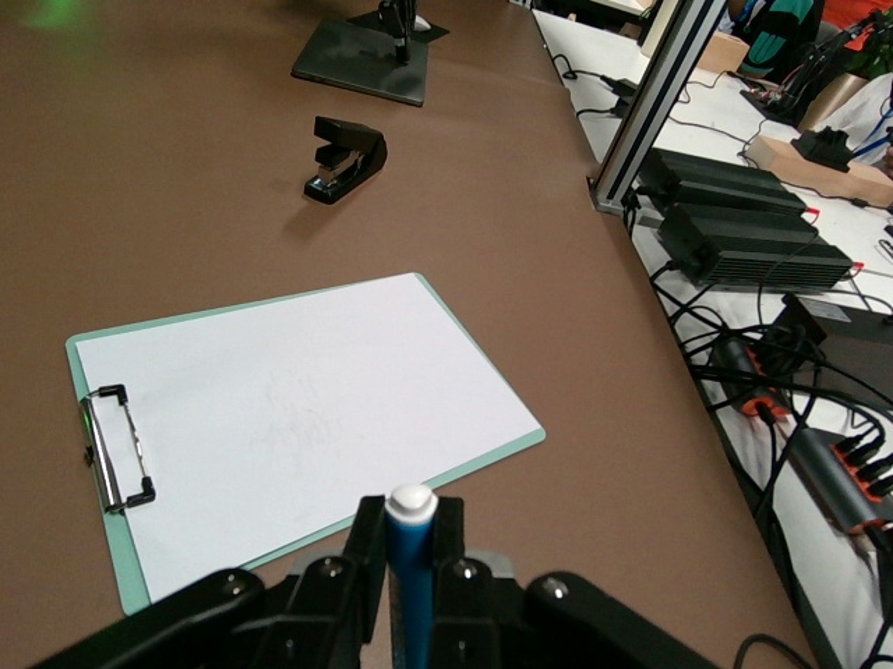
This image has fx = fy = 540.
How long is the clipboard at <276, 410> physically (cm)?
About 30.7 cm.
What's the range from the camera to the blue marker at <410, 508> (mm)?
Estimated at 140 mm.
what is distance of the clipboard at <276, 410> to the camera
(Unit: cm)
The clipboard at <276, 410> sits about 39.8 cm away.
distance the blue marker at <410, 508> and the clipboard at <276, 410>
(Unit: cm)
Just about 28.3 cm.
